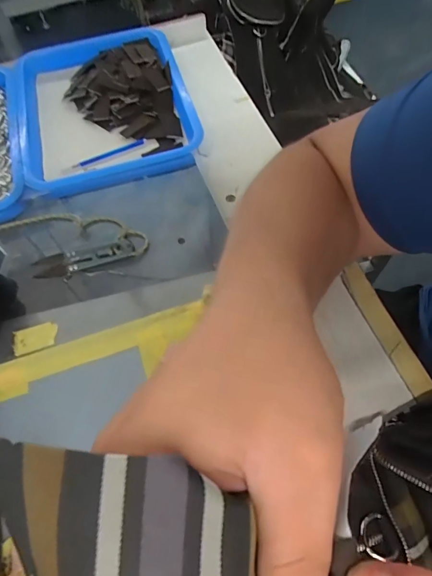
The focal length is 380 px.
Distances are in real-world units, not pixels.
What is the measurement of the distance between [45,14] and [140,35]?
1.93 m

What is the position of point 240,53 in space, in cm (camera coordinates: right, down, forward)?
(4.1, -39.3, 64.0)

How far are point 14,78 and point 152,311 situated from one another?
42.4cm

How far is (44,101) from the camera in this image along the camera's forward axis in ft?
1.77

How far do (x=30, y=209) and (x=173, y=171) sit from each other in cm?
17.1

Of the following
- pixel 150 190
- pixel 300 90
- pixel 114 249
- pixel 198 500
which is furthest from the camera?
pixel 300 90

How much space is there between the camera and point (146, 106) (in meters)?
0.51

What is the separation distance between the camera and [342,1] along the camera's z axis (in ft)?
6.22

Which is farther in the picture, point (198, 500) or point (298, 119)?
point (298, 119)

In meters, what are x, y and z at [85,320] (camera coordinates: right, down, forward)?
(-0.124, 0.031, 0.361)

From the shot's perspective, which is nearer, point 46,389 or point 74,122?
point 46,389

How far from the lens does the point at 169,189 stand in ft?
1.44

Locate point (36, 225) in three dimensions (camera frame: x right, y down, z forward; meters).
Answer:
(-0.199, -0.069, 0.422)

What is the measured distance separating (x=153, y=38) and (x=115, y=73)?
0.08m

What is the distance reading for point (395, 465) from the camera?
280mm

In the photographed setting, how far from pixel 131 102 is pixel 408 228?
40.1cm

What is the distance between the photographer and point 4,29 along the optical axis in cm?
202.5

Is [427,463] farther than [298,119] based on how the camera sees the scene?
No

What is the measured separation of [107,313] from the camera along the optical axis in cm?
36.4

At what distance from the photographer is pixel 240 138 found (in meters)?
0.50

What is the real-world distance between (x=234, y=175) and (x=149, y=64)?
0.737ft

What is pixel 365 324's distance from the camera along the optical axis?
0.37 meters

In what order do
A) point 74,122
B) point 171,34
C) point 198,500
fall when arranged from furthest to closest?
point 171,34 → point 74,122 → point 198,500
